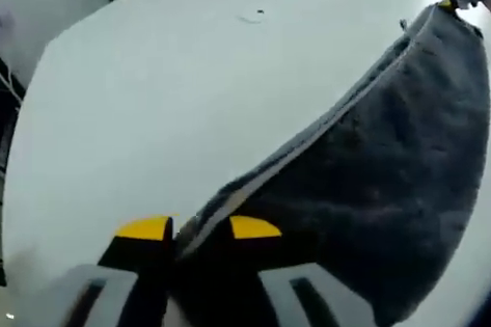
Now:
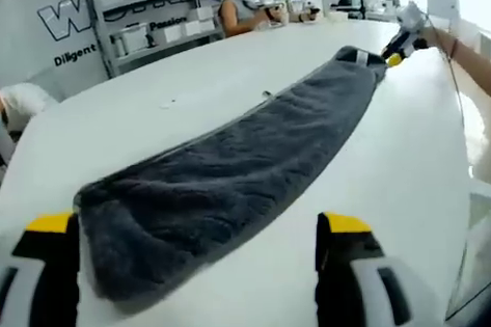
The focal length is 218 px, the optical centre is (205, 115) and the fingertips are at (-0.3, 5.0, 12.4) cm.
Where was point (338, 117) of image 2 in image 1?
[481, 102]
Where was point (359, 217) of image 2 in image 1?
out of view
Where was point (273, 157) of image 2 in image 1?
[453, 152]
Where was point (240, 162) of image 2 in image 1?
[428, 157]
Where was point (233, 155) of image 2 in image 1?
[416, 142]
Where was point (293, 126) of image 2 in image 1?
[451, 101]
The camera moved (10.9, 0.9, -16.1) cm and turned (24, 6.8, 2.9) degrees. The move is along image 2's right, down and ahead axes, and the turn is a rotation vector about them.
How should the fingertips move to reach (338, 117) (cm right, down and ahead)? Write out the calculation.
Same point in image 1: (481, 102)
Lens distortion: too large to triangulate
Estimated depth ≈ 28.5 cm
Right of the camera ≈ 20.2 cm
Down from the camera ≈ 0.4 cm
From the fingertips = (right, down, depth) - fingertips = (20.2, 0.4, 28.5) - (-0.3, 5.0, 12.4) = (20.5, -4.6, 16.1) cm
Would the fingertips close on that exact spot? no
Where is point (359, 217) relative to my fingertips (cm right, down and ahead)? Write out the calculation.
Same point in image 1: out of view, so can't triangulate
Estimated depth ≈ 15.3 cm
Right of the camera ≈ 14.9 cm
Down from the camera ≈ 9.8 cm
From the fingertips = (right, down, depth) - fingertips = (14.9, 9.8, 15.3) - (-0.3, 5.0, 12.4) = (15.2, 4.8, 2.9) cm
Would the fingertips close on that exact spot? no
